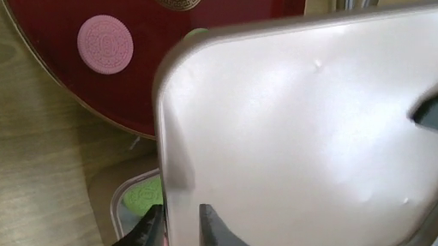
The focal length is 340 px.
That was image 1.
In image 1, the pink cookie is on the left.
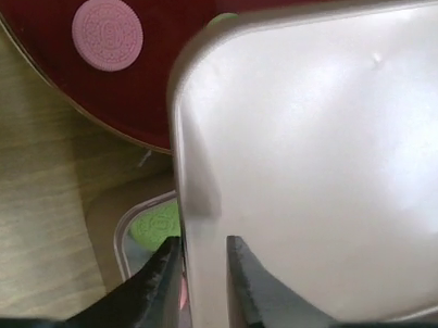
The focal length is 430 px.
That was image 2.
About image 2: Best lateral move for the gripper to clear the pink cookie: right.
